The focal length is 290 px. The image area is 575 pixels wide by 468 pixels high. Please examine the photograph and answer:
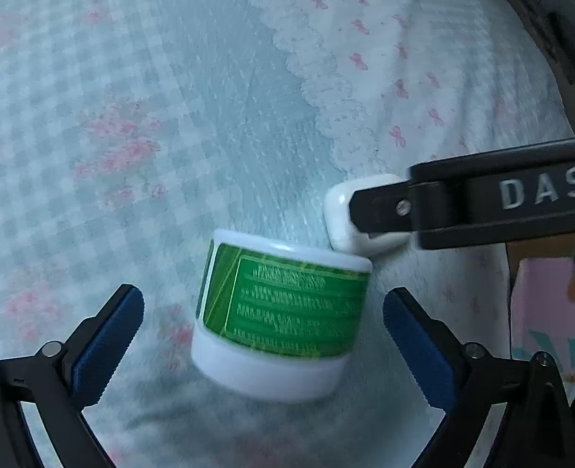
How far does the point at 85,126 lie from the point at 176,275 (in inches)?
4.52

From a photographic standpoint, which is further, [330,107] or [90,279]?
[330,107]

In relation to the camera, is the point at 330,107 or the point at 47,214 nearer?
the point at 47,214

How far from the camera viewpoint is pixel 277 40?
7.48 inches

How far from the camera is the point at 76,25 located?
0.14m

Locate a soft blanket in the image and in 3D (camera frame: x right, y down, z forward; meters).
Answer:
[124, 106], at (-0.104, -0.083, 0.152)

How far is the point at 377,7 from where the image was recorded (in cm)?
22.0

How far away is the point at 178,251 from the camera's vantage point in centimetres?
15.0

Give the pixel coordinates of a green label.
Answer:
(281, 318)

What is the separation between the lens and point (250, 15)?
18.5cm

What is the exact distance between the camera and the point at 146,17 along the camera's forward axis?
16.0 centimetres

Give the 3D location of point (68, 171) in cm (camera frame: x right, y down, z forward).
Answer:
(-13.4, -3.8, 13.7)

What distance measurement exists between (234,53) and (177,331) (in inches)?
7.41

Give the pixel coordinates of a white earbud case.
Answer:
(340,219)

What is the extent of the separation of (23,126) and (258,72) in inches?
7.00

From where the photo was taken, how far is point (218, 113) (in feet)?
0.55

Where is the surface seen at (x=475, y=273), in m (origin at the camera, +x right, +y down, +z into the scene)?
(0.160, 0.034, 0.206)

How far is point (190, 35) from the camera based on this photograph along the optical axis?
169 millimetres

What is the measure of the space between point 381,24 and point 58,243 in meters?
0.32
